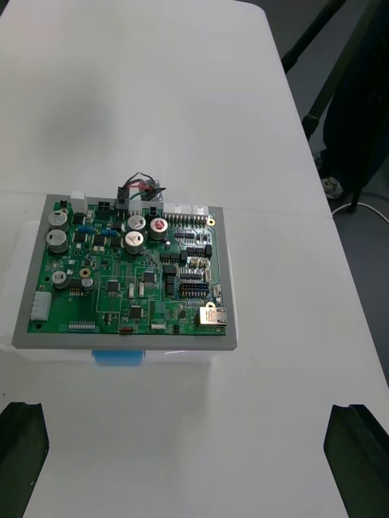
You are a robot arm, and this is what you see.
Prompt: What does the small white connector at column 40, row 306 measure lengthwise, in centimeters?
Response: 2.5 cm.

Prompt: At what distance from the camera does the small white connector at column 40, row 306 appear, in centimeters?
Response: 27.4 cm.

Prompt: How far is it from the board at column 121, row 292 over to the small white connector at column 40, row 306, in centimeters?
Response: 7.0 cm.

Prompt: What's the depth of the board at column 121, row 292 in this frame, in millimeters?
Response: 299 mm.

